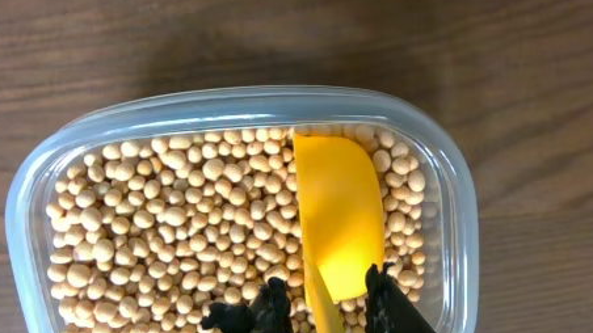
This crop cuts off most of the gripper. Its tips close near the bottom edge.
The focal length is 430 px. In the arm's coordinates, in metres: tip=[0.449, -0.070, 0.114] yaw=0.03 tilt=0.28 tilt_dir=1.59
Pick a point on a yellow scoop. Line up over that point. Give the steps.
Yellow scoop: at (337, 224)
Where the gripper would land: (313, 242)
Offset right in the picture ≈ 0.008 m
Offset up in the picture ≈ 0.006 m
Picture right, in the arm's axes = (cos(yaw), sin(yaw)) = (cos(0.03), sin(0.03)) = (1.000, 0.030)
Picture up, in the arm's axes = (-sin(yaw), cos(yaw)) = (-0.030, 1.000)
Move = offset right * picture right + offset up * picture up = 0.008 * (1.000, 0.030) + 0.006 * (-0.030, 1.000) = (0.008, 0.006) m
Goal = tip + move = (0.449, -0.070) + (0.008, 0.006) = (0.457, -0.064) m
Distance to move = sqrt(0.008^2 + 0.006^2) = 0.010 m
Lined up before moving (within 0.02 m)? 0.010 < 0.02, so yes
